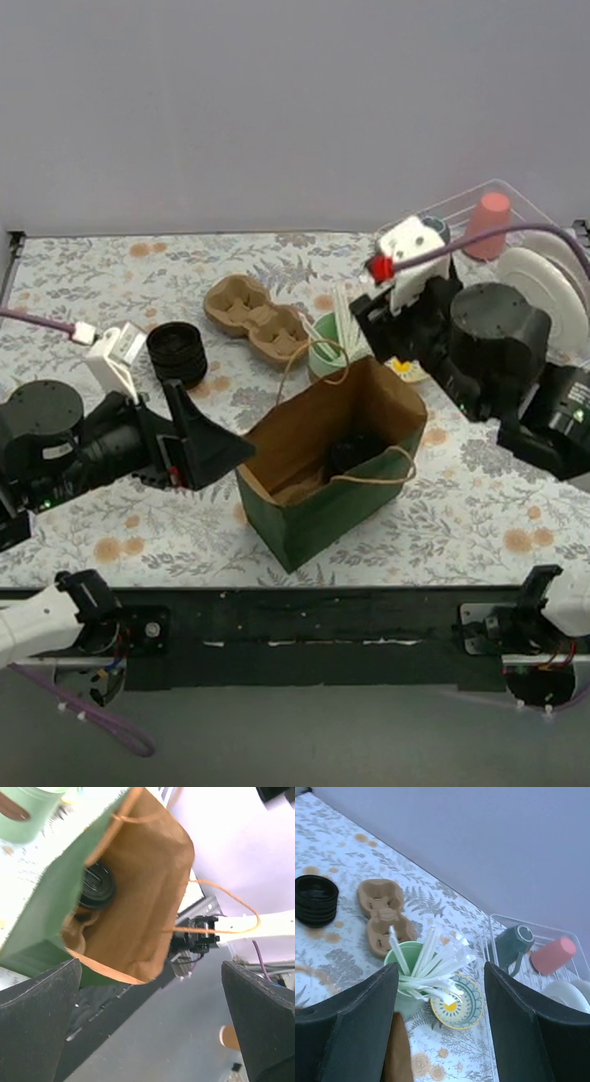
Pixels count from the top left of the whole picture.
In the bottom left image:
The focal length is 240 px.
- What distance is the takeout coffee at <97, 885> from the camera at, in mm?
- 386 millimetres
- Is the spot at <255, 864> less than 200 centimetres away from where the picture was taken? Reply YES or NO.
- YES
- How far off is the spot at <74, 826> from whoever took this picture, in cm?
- 52.8 centimetres
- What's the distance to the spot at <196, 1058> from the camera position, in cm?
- 64.8 centimetres
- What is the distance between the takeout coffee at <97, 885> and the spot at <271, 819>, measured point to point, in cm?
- 53.9 centimetres
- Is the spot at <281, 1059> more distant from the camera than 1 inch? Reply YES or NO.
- YES
